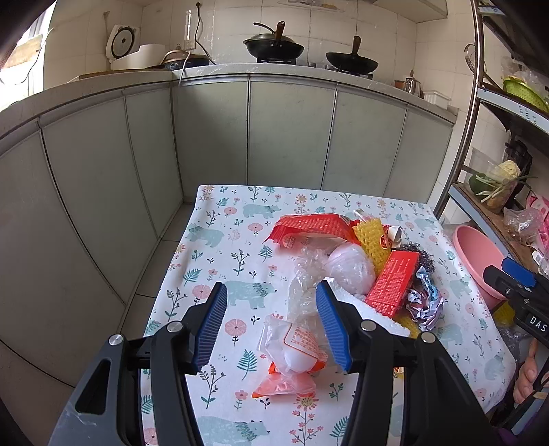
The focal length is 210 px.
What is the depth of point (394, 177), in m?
1.030
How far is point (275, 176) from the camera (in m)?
1.050
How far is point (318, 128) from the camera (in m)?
0.884
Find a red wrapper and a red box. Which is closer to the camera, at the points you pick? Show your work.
Red wrapper: at (317, 225), depth ≈ 24.9 cm
Red box: at (386, 296), depth ≈ 19.6 cm
Compare the depths: 19.6 < 24.9
Closer: red box
